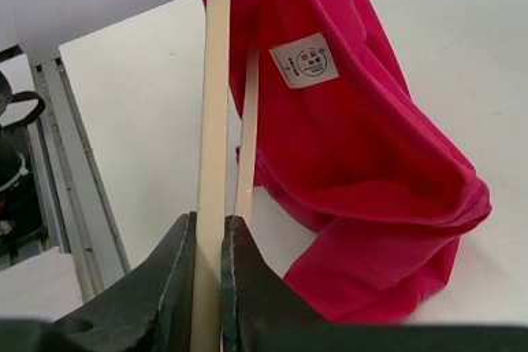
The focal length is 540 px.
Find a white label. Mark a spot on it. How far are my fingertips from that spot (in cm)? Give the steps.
Where the fingertips would meet: pixel (212, 226), depth ≈ 14.9 cm
White label: pixel (307, 63), depth ≈ 22.7 cm
Ahead = object depth − fingertip depth = 22.7 − 14.9 = 7.8 cm
Right of the fingertips ≈ 3.7 cm
Down from the fingertips ≈ -6.0 cm
Straight-line distance = √(ahead² + right² + down²) = √(7.8² + 3.7² + (-6.0)²) = 10.5 cm
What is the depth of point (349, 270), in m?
0.338
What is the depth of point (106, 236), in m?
0.486
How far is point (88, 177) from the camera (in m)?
0.555
